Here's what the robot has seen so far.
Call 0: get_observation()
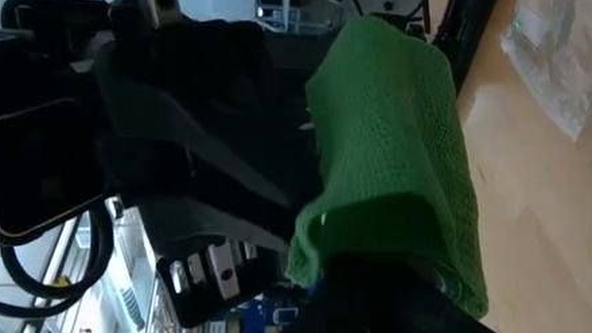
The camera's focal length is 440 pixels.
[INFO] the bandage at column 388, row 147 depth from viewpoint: 10cm.
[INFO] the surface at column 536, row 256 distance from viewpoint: 39cm.
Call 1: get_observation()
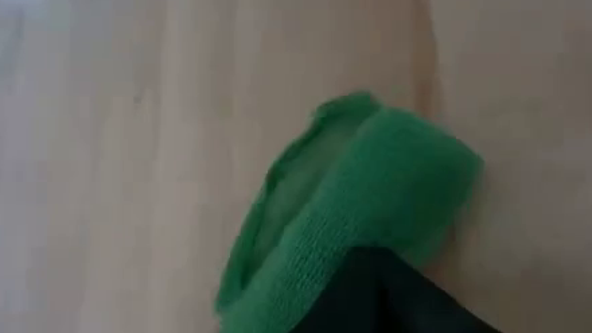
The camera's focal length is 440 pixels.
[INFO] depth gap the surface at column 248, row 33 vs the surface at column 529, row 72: 6cm.
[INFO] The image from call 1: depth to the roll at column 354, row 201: 12cm.
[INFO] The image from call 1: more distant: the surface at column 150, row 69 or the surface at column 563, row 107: The surface at column 150, row 69.
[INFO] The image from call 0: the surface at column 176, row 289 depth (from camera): 19cm.
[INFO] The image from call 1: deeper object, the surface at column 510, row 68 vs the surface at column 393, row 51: The surface at column 393, row 51.
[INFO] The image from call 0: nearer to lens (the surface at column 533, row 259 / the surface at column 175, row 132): The surface at column 175, row 132.
